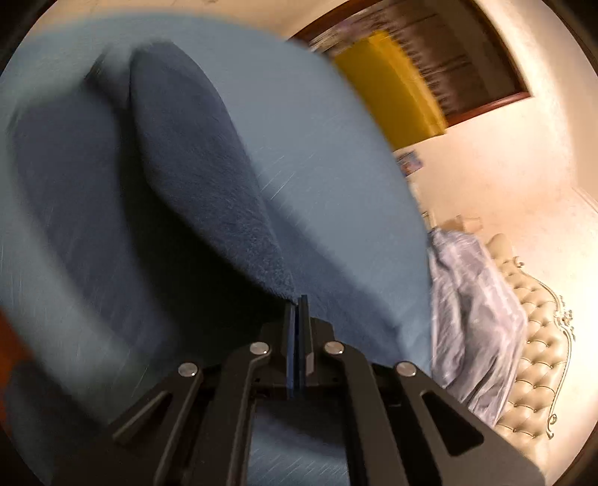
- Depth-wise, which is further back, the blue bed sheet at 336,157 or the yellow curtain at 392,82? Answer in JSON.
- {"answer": "yellow curtain"}
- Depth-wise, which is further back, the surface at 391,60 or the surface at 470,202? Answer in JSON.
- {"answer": "surface at 470,202"}
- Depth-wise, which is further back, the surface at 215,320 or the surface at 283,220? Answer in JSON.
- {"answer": "surface at 283,220"}
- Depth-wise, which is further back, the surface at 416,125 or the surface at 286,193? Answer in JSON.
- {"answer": "surface at 416,125"}
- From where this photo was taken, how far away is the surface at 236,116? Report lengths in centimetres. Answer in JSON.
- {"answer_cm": 31.1}
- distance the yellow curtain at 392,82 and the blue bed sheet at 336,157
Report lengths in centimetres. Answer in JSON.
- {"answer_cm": 110.1}
